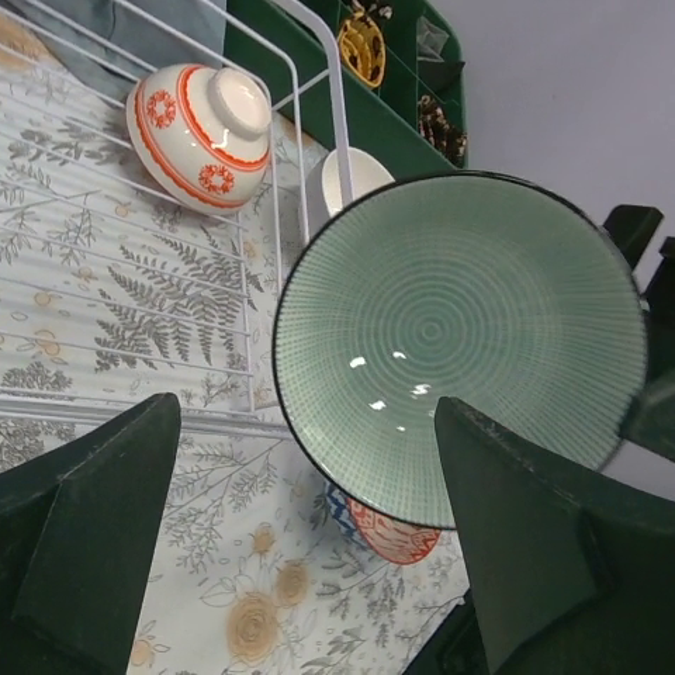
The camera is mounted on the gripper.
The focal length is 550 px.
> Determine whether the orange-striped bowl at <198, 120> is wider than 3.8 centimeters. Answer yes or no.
yes
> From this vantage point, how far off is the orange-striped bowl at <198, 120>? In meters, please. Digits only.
0.359
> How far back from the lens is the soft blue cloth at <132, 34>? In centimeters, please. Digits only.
38.3
